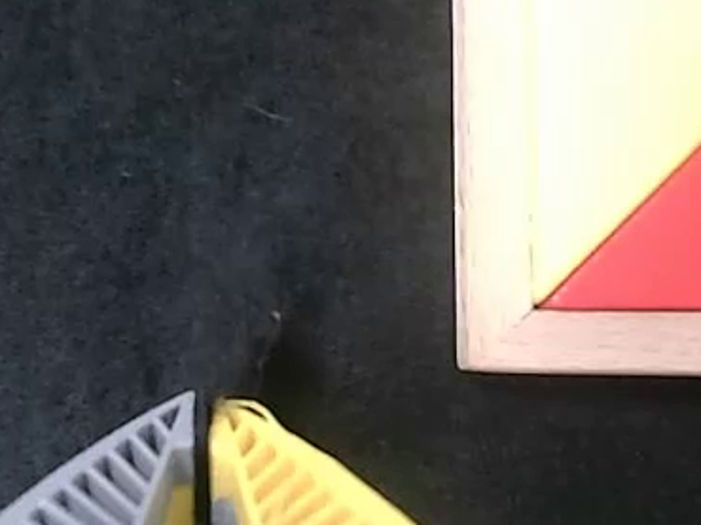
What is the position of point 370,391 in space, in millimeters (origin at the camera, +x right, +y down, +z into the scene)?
(3, 21, 140)

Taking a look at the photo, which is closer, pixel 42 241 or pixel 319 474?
pixel 319 474

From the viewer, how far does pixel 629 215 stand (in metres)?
0.14

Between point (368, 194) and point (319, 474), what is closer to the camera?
point (319, 474)

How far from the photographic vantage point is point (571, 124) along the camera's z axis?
0.14m

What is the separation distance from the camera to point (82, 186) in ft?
0.47

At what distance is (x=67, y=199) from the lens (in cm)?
14.2

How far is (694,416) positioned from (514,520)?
0.03 metres

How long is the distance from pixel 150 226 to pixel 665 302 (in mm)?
83

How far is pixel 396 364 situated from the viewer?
140 mm

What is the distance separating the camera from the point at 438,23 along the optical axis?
0.15 m

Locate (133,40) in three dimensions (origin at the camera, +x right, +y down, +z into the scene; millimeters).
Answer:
(-37, -38, 146)

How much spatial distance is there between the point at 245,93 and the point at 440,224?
0.04m

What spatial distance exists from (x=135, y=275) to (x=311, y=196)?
0.106 feet

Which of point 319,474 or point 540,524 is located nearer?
point 319,474

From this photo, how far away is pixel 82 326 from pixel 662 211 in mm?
95

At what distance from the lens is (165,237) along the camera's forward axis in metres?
0.14

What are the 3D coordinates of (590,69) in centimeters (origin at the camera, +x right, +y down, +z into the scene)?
(3.8, -3.1, 14.7)

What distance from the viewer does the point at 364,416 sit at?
0.456 ft

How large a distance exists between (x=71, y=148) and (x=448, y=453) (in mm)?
80

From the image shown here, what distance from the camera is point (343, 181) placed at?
5.68 inches
